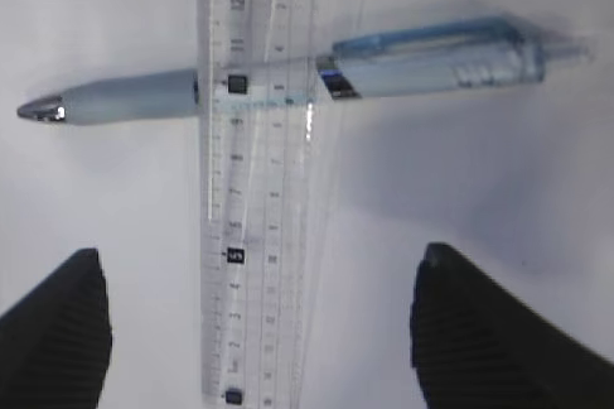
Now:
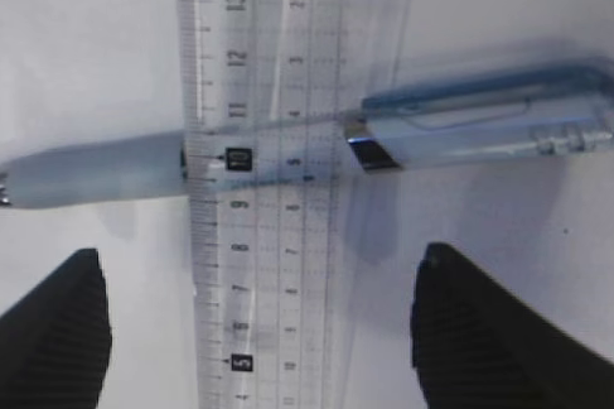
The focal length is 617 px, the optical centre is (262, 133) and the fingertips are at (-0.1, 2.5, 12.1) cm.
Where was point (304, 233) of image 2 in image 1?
[285, 146]
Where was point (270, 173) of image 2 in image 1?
[261, 96]
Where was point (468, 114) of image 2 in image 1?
[412, 56]
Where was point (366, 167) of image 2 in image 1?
[333, 95]
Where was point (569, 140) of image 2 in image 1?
[482, 77]
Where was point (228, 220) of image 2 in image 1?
[228, 134]
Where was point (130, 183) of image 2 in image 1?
[156, 106]
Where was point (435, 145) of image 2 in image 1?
[386, 79]
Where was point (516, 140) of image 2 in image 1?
[445, 77]
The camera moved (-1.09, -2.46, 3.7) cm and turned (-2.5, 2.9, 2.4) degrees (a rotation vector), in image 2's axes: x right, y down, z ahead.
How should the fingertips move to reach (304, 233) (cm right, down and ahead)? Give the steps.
Same point in image 1: (285, 146)
Lens distortion: small
Corrected for the turn = (285, 146) rotated by (2.5, -2.9, -2.4) degrees = (254, 119)
Shift in y = 119 - 233 = -114 px
Pixels from centre = 119 - 133 = -14 px
Depth = (focal length * move down - pixels from centre * move ahead) / shift = (617 * (-2.46) - (-14) * 3.7) / (-114) = (-1517.82 - (-51.8)) / (-114) = -1466.02 / (-114) = 12.9 cm
Right of the camera = (x - centre x) * depth / focal length = (304 - 262) * 12.9 / 617 = 0.9 cm
Down from the camera = (y - centre y) * depth / focal length = (233 - 133) * 12.9 / 617 = 2.1 cm
Offset = (right, down, depth) - fingertips = (0.9, 2.1, 12.9) - (-0.1, 2.5, 12.1) = (1.0, -0.4, 0.8) cm
Is that point where the fingertips would close? maybe
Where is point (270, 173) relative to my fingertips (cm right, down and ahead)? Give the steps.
Same point in image 1: (261, 96)
Lens distortion: small
Corrected for the turn = (261, 96) rotated by (2.5, -2.9, -2.4) degrees = (228, 70)
Shift in y = 70 - 173 = -103 px
Pixels from centre = 70 - 133 = -63 px
Depth = (focal length * move down - pixels from centre * move ahead) / shift = (617 * (-2.46) - (-63) * 3.7) / (-103) = (-1517.82 - (-233.1)) / (-103) = -1284.72 / (-103) = 12.5 cm
Right of the camera = (x - centre x) * depth / focal length = (270 - 262) * 12.5 / 617 = 0.2 cm
Down from the camera = (y - centre y) * depth / focal length = (173 - 133) * 12.5 / 617 = 0.8 cm
Offset = (right, down, depth) - fingertips = (0.2, 0.8, 12.5) - (-0.1, 2.5, 12.1) = (0.3, -1.7, 0.4) cm
Is that point where the fingertips would close? maybe
